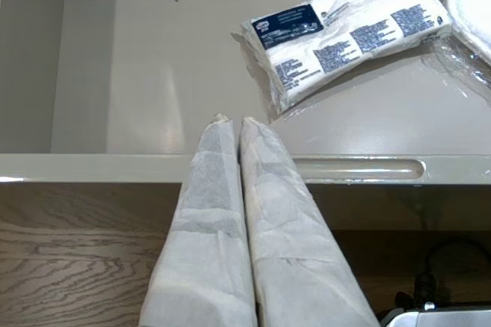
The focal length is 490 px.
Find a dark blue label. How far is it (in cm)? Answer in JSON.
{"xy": [290, 24], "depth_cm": 52.4}
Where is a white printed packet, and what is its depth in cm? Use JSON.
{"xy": [379, 13], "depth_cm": 50.4}
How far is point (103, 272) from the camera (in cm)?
87.8
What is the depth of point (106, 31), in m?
0.570
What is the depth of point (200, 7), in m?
0.573
